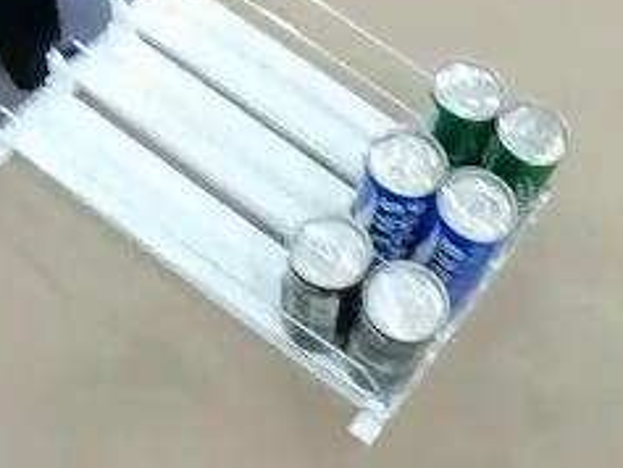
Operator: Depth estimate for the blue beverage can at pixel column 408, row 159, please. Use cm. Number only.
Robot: 59.0
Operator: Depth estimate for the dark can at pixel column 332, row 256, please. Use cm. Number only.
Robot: 57.5
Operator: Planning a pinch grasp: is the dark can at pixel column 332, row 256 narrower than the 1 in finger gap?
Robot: No.
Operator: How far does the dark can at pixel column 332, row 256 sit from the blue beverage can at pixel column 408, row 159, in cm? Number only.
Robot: 8.0
